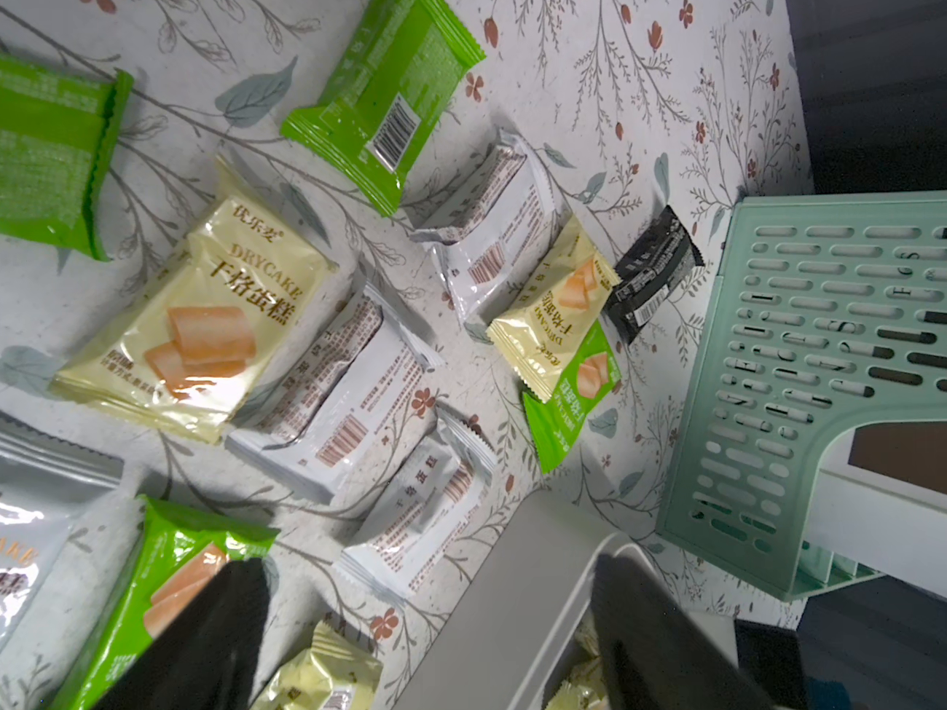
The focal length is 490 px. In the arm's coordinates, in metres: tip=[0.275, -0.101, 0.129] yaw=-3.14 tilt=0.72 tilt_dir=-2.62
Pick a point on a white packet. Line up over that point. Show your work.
White packet: pixel (430, 499)
Where the gripper would land: (243, 418)
Gap right in the image: about 0.078 m
Gap up in the image: about -0.049 m
Image right, in the arm's axes = (cos(yaw), sin(yaw)) = (cos(-3.14), sin(-3.14)) = (-1.000, -0.002)
Image up, in the arm's axes = (-sin(yaw), cos(yaw)) = (0.002, -1.000)
Move = gap right * image right + gap up * image up = 0.078 * (-1.000, -0.002) + (-0.049) * (0.002, -1.000) = (-0.078, 0.049) m
Target = tip + move = (0.275, -0.101) + (-0.078, 0.049) = (0.197, -0.052) m
Distance to move = sqrt((-0.078)^2 + 0.049^2) = 0.092 m
Lined up before moving (within 0.02 m)? 0.092 >= 0.02, so no
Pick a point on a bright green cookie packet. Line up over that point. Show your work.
Bright green cookie packet: pixel (591, 374)
Where the gripper would land: (243, 418)
Gap right in the image: about 0.197 m
Gap up in the image: about -0.014 m, after correcting for the viewing angle (in raw pixels, the point is above the landing spot)
Image right, in the arm's axes = (cos(yaw), sin(yaw)) = (cos(-3.14), sin(-3.14)) = (-1.000, -0.002)
Image up, in the arm's axes = (-sin(yaw), cos(yaw)) = (0.002, -1.000)
Move = gap right * image right + gap up * image up = 0.197 * (-1.000, -0.002) + (-0.014) * (0.002, -1.000) = (-0.197, 0.014) m
Target = tip + move = (0.275, -0.101) + (-0.197, 0.014) = (0.078, -0.087) m
Distance to move = sqrt((-0.197)^2 + 0.014^2) = 0.197 m
Lined up before moving (within 0.02 m)? 0.197 >= 0.02, so no
